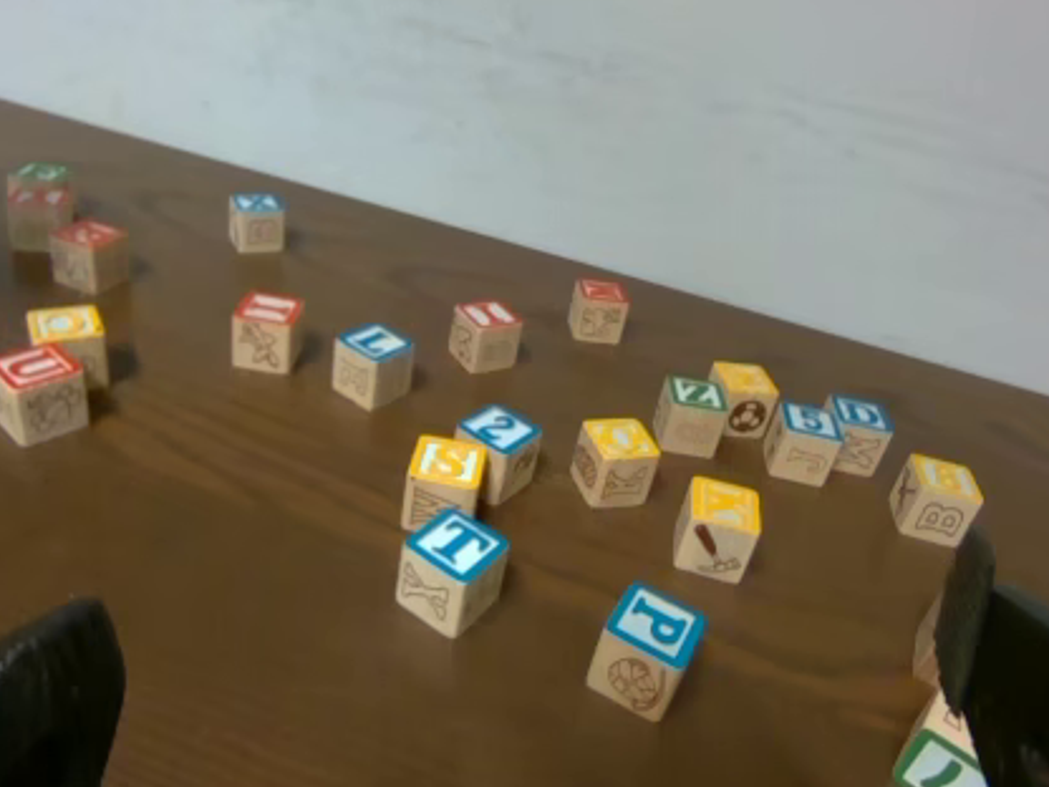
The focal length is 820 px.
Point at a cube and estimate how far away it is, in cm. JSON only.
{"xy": [457, 551], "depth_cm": 30.2}
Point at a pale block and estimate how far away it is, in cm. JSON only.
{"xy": [495, 427], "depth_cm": 37.3}
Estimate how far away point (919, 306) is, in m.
0.584
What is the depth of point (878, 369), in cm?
57.2
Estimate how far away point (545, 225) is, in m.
0.631
